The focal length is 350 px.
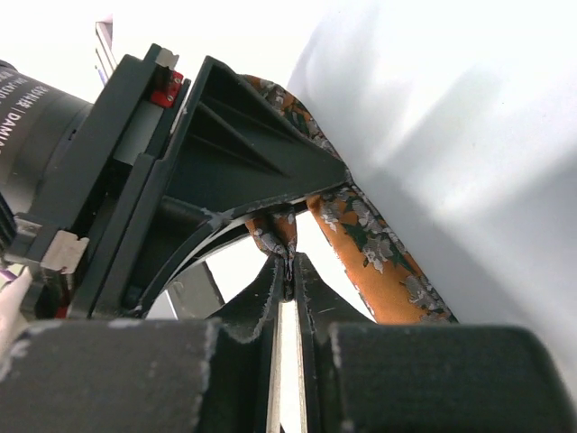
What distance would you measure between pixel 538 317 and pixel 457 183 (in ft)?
0.174

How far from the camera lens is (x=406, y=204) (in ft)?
0.499

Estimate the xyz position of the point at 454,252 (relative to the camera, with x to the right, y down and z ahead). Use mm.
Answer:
(65, 14, 137)

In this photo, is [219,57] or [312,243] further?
[219,57]

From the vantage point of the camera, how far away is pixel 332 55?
0.173 meters

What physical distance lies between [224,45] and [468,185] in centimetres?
20.3

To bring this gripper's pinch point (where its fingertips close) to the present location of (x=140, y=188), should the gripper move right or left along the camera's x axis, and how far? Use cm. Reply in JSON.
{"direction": "left", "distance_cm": 4.3}

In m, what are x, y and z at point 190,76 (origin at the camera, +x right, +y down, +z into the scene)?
(-0.087, -0.123, 0.311)

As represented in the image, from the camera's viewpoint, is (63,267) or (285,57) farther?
(285,57)

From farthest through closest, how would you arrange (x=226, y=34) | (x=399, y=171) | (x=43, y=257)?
(x=226, y=34) > (x=399, y=171) > (x=43, y=257)

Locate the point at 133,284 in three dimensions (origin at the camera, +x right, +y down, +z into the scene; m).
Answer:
(-0.044, 0.019, 0.099)

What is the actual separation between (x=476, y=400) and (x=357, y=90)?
0.506 feet

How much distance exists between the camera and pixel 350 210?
0.506 ft

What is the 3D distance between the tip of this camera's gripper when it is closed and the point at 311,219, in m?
0.061

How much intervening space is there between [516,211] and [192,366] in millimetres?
122

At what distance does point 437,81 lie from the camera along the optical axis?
13.3 cm

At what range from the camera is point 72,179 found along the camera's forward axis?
9.8cm

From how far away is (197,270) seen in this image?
355 millimetres

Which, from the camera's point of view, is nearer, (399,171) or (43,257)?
(43,257)

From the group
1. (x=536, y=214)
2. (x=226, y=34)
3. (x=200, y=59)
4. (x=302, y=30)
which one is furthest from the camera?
(x=200, y=59)

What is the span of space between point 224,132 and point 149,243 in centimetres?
5.2

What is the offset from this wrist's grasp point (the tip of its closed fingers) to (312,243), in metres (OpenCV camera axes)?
(0.015, -0.001, 0.060)

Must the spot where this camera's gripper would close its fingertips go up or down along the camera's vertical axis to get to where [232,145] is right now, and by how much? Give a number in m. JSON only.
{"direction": "up", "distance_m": 0.044}

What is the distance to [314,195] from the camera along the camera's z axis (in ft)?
0.510

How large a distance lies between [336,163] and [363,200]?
0.022 meters

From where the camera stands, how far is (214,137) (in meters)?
0.136

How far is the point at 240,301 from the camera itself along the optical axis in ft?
0.302
